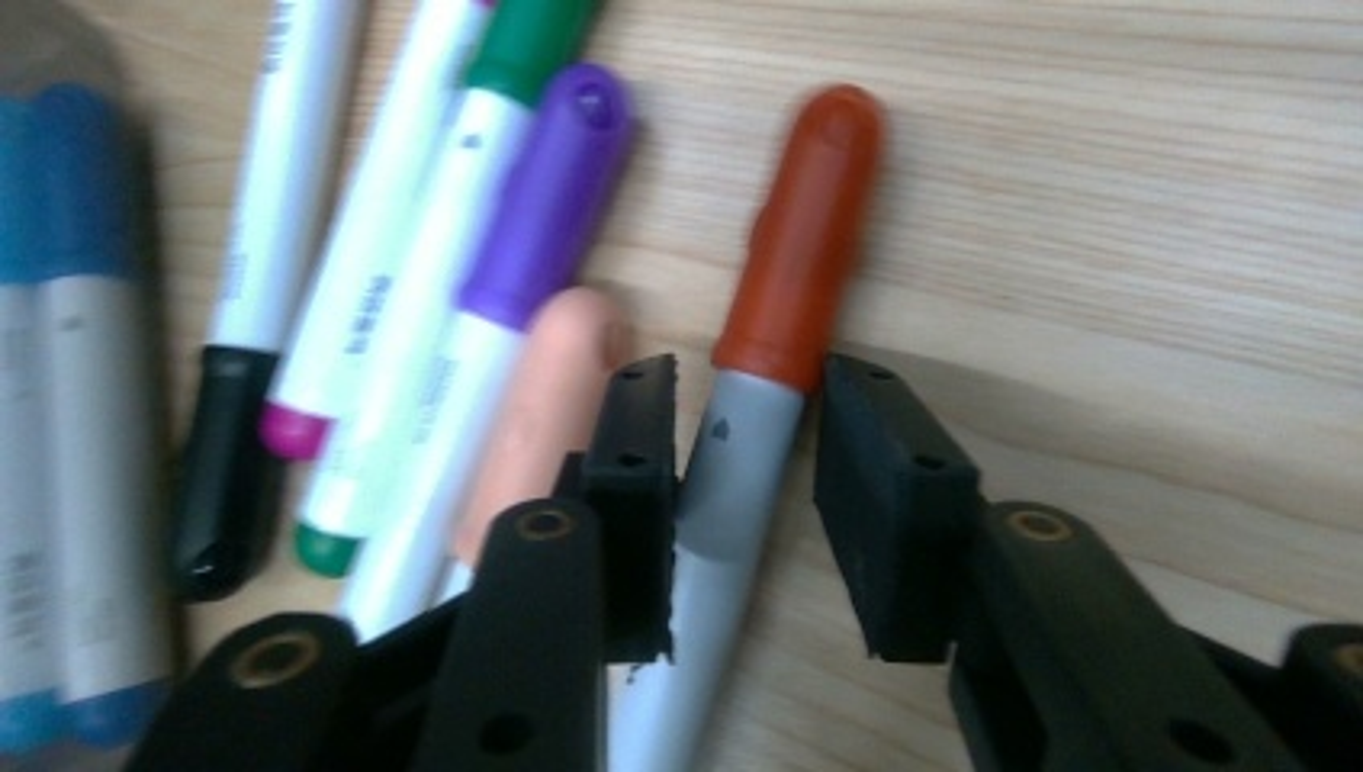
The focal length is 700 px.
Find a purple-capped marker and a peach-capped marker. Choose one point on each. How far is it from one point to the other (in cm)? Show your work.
Purple-capped marker: pixel (548, 194), depth ≈ 11.6 cm
Peach-capped marker: pixel (548, 400), depth ≈ 11.1 cm
Gap across the image ≈ 3.4 cm
Depth gap = 11.6 - 11.1 = 0.5 cm
Straight-line distance = √(gap across the image² + depth gap²) = √(3.4² + 0.5²) = 3.4 cm
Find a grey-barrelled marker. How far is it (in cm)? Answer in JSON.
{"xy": [782, 323], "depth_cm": 10.5}
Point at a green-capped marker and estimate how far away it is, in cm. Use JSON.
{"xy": [525, 40], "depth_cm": 12.1}
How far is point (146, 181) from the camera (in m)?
0.163
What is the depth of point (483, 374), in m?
0.116
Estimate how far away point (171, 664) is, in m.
0.135
